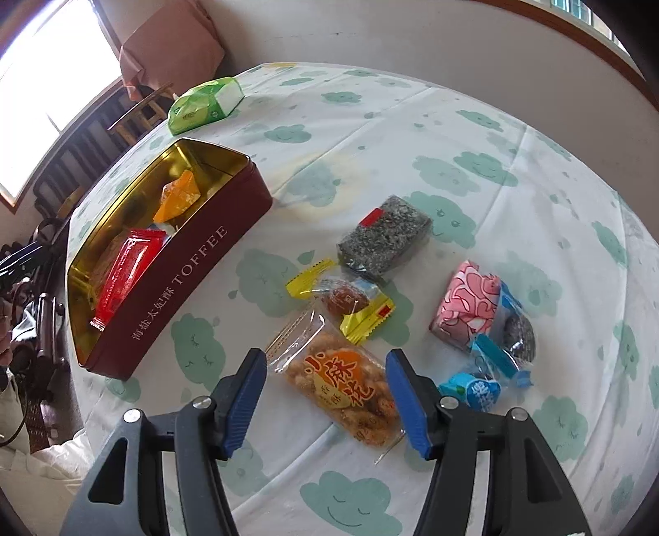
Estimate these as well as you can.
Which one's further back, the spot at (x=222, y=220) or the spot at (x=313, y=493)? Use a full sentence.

Given the spot at (x=222, y=220) and the spot at (x=313, y=493), the farther one from the lens is the spot at (x=222, y=220).

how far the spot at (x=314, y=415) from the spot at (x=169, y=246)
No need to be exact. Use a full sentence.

The segment joining the spot at (x=314, y=415) and the spot at (x=169, y=246) has a length of 0.15 meters.

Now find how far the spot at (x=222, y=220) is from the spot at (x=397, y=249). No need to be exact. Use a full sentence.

From the spot at (x=397, y=249) to the spot at (x=222, y=220) it is 0.13 meters.

